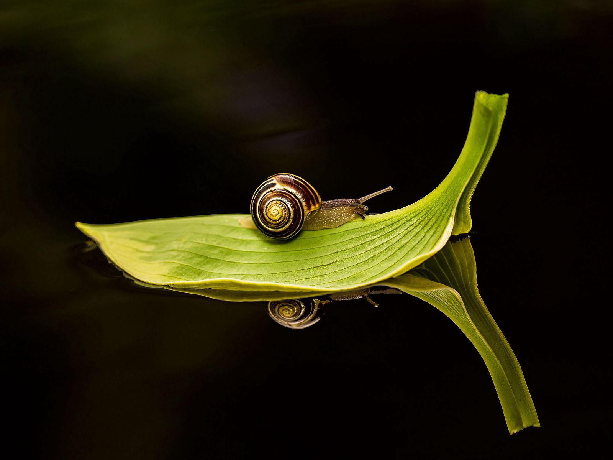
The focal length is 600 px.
Please tell me the depth of the snail shell at pixel (283,205) as seen from the camera. -> approximately 165 mm
Does pixel (437,272) lie beyond 400 mm of the camera? Answer yes or no. -> no
Looking at this photo, what's the depth of the green leaf at pixel (309,251)? -> approximately 167 mm
From this vantage point, how far off is pixel (290,208)? -> approximately 165 mm
What distance separates pixel (273,207) from the camera? -> approximately 165 mm
Looking at this photo, what's the depth of pixel (402,223)? -> approximately 160 mm
